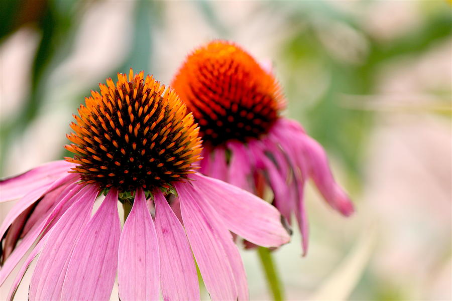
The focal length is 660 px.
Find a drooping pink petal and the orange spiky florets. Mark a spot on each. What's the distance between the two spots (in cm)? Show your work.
Drooping pink petal: pixel (243, 212), depth ~ 15.3 cm
Orange spiky florets: pixel (134, 136), depth ~ 15.7 cm
Gap in the image plane ~ 3.1 cm
Depth gap = 15.7 - 15.3 = 0.4 cm
Total distance = sqrt(gap in the image plane**2 + depth gap**2) = sqrt(3.1**2 + 0.4**2) = 3.1 cm
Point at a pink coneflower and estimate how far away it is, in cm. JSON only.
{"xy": [253, 131], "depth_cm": 19.6}
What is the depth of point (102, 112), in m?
0.158
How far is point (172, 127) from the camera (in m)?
0.161
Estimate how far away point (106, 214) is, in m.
0.149
